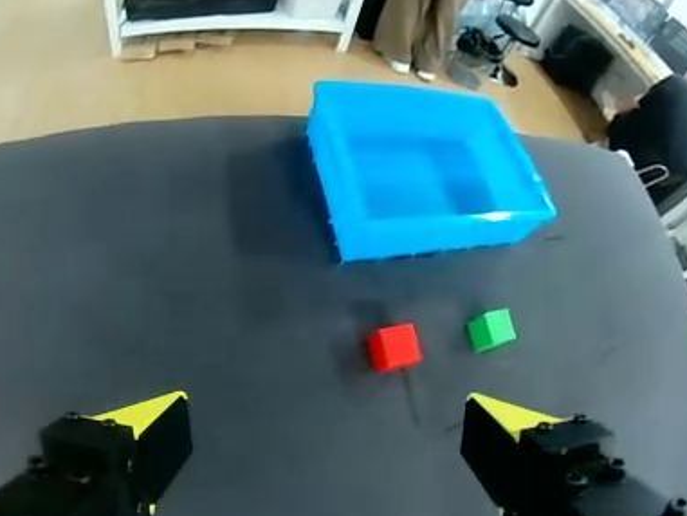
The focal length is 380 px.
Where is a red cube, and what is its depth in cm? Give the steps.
Pixel: (395, 347)
Edge pixels: (369, 352), (420, 344)
Apparent span = √((420 - 369)² + (352 - 344)²) = 52 px
Physical span ≈ 4.1 cm
Depth = focal length · physical span / apparent span = 380 · 4.1 / 52 = 30.0 cm
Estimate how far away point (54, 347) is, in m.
0.237
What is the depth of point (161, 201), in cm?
32.2
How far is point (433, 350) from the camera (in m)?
0.315
